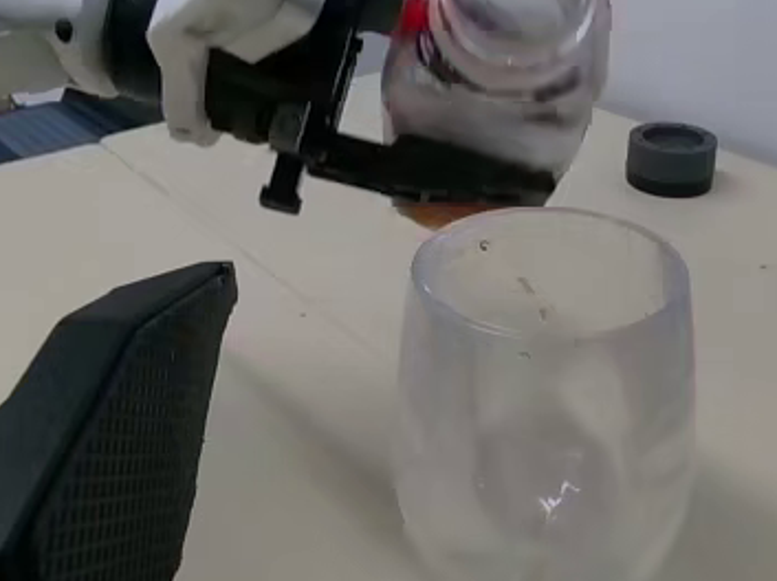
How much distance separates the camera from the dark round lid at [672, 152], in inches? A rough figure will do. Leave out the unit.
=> 24
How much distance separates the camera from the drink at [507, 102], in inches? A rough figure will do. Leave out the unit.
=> 9
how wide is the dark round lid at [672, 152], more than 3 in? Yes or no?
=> no
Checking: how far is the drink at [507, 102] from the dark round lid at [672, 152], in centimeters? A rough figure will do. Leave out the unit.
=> 42
